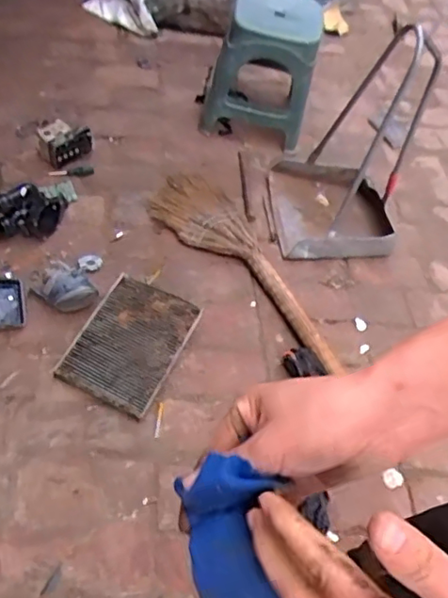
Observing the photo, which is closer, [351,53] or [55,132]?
[55,132]

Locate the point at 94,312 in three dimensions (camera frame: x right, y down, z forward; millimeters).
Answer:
(-269, 27, 1190)

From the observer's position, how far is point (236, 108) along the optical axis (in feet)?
5.26

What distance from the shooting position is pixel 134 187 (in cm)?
146.1

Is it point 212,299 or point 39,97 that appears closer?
point 212,299

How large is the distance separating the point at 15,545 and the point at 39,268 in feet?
1.91

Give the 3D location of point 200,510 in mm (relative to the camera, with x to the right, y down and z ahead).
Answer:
(-14, 122, 337)

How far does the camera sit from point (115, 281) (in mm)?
1244

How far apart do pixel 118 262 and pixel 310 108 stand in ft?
2.74

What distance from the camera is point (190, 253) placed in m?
1.35

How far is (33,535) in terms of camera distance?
0.95m

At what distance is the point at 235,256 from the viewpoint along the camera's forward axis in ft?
4.55

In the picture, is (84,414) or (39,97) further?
(39,97)

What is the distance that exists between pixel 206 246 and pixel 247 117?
0.45m

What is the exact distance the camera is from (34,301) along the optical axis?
1.21 meters

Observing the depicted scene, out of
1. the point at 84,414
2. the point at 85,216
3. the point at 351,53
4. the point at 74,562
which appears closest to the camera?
the point at 74,562

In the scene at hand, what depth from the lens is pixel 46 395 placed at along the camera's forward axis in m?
1.11

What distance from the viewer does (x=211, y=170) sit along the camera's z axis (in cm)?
150.2

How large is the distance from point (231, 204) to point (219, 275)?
0.753 feet

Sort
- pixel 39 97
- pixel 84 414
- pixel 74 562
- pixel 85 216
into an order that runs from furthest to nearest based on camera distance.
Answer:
pixel 39 97
pixel 85 216
pixel 84 414
pixel 74 562

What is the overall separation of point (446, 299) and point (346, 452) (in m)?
1.24

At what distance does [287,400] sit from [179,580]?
29.98 inches

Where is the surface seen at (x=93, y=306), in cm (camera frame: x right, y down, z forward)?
(-27.9, 1.6, 122.3)
